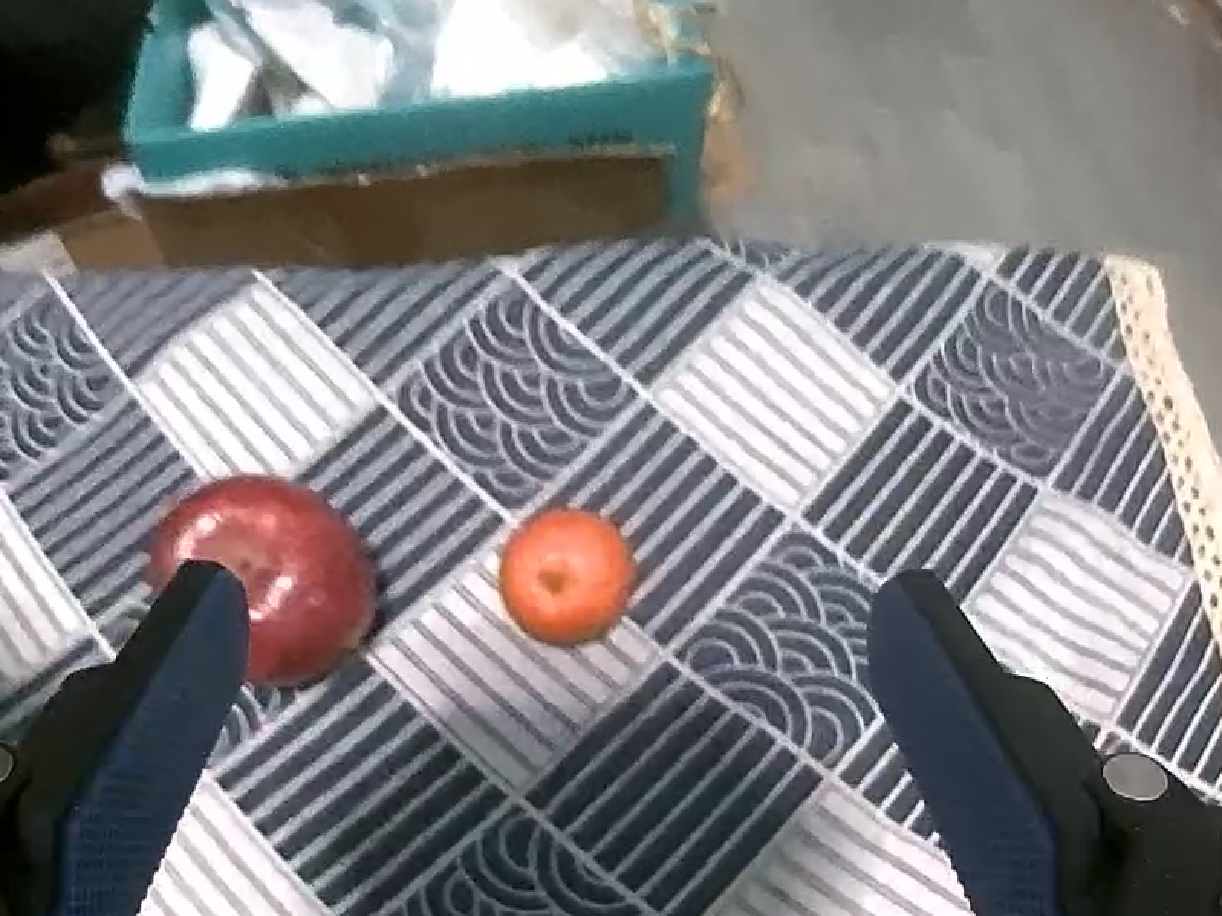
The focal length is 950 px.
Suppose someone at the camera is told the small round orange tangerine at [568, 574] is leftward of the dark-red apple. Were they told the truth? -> no
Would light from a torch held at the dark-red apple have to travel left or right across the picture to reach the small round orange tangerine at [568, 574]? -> right
